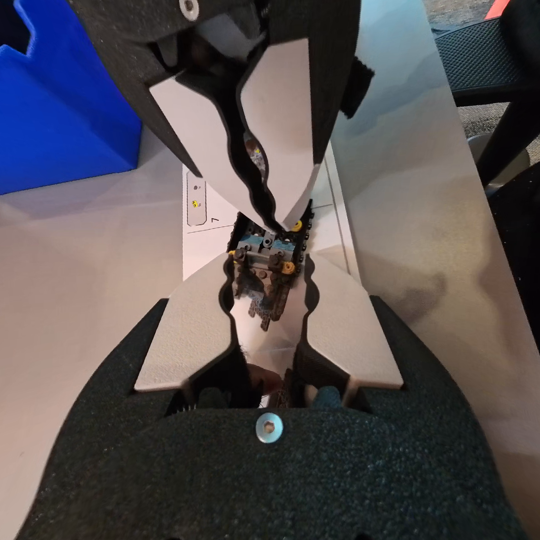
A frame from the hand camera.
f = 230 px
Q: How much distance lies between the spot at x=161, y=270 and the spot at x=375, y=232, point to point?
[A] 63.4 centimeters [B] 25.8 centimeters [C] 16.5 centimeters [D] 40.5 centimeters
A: [C]
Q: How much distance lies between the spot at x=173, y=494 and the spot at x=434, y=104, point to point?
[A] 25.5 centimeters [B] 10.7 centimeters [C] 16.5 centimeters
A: [A]
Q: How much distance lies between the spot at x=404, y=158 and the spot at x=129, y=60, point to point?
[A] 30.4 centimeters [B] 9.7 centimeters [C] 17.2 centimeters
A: [C]
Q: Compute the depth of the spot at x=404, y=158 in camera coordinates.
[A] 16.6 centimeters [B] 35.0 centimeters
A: [A]
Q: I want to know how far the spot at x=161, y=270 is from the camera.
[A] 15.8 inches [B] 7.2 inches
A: [B]
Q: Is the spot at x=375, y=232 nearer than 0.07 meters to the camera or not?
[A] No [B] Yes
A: [A]
